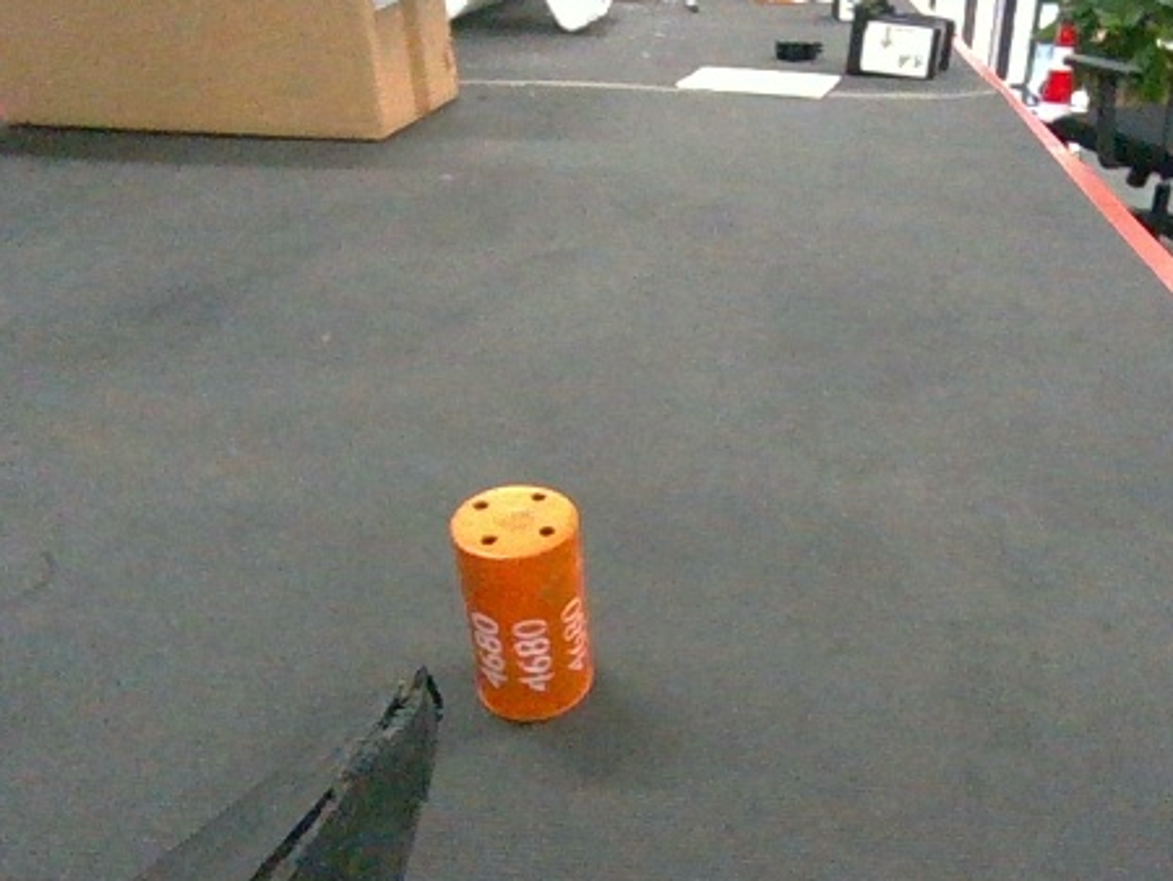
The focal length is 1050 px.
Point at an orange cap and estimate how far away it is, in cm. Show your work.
Location: (517, 540)
Edge pixels: (509, 486), (539, 721)
Size in the image = √((539 − 509)² + (721 − 486)²) = 237 px
True size ≈ 9.1 cm
Depth = focal length × true size / size in the image = 1050 × 9.1 / 237 = 40.3 cm
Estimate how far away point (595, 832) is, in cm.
36.2
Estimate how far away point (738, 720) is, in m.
0.408
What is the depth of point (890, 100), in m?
1.431
